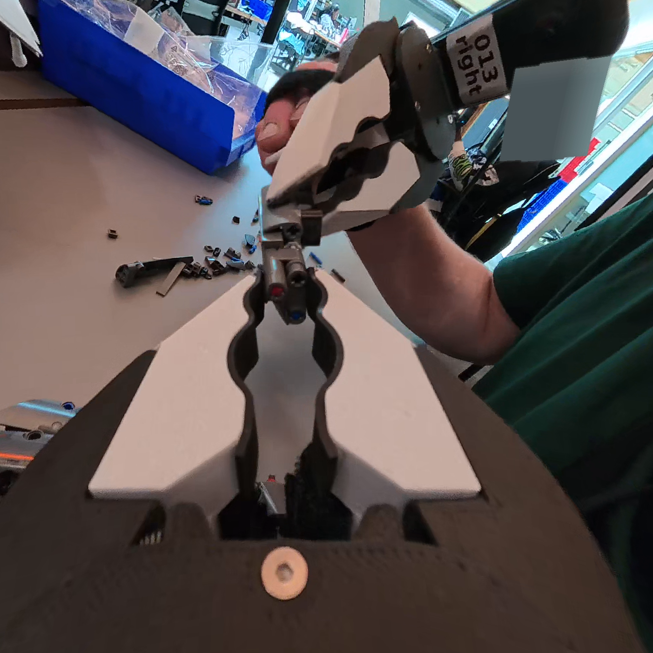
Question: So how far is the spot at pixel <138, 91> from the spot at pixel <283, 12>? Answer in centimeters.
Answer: Somewhere around 122.4 centimeters.

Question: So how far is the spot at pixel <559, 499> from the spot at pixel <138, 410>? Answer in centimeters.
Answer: Somewhere around 7.8 centimeters.

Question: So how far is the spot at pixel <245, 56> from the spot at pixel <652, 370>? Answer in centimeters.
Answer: Somewhere around 67.5 centimeters.

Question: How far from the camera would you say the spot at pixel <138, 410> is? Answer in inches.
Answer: I'd say 2.9 inches.

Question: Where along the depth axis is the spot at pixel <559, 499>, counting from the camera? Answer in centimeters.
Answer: The spot at pixel <559, 499> sits about 6.7 centimeters away.

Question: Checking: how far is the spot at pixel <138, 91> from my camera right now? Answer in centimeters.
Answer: I'd estimate 46.5 centimeters.

